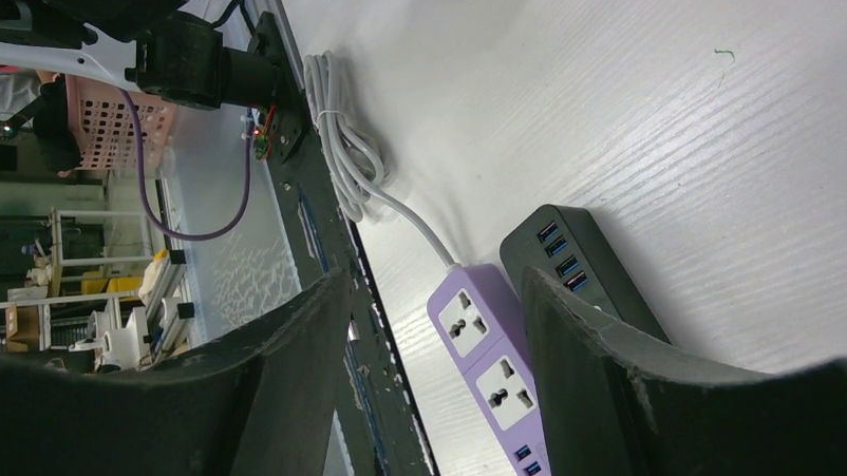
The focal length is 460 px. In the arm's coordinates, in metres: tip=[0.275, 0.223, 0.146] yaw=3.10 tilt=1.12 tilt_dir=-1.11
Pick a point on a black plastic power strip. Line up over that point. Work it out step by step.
Black plastic power strip: pixel (558, 244)
Going straight down, the gripper lands at: (593, 261)
Offset right in the picture ≈ -0.019 m
Offset up in the picture ≈ 0.008 m
Picture right, in the arm's axes = (cos(yaw), sin(yaw)) = (cos(3.10), sin(3.10)) = (-0.999, 0.042)
Picture up, in the arm's axes = (-sin(yaw), cos(yaw)) = (-0.042, -0.999)
Move = offset right * picture right + offset up * picture up = -0.019 * (-0.999, 0.042) + 0.008 * (-0.042, -0.999) = (0.019, -0.009) m
Goal = tip + move = (0.275, 0.223) + (0.019, -0.009) = (0.294, 0.214) m
Length of the move = sqrt(0.019^2 + (-0.009)^2) = 0.021 m
Lined up before moving (within 0.02 m)? 0.021 >= 0.02, so no
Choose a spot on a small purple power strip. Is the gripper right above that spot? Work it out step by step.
Small purple power strip: pixel (473, 307)
Going straight down, the gripper lands at: (593, 261)
Offset right in the picture ≈ -0.080 m
Offset up in the picture ≈ -0.031 m
Picture right, in the arm's axes = (cos(yaw), sin(yaw)) = (cos(3.10), sin(3.10)) = (-0.999, 0.042)
Picture up, in the arm's axes = (-sin(yaw), cos(yaw)) = (-0.042, -0.999)
Move = offset right * picture right + offset up * picture up = -0.080 * (-0.999, 0.042) + (-0.031) * (-0.042, -0.999) = (0.081, 0.028) m
Goal = tip + move = (0.275, 0.223) + (0.081, 0.028) = (0.356, 0.251) m
Length of the move = sqrt(0.081^2 + 0.028^2) = 0.086 m
Lined up (within 0.02 m)? 0.086 >= 0.02, so no
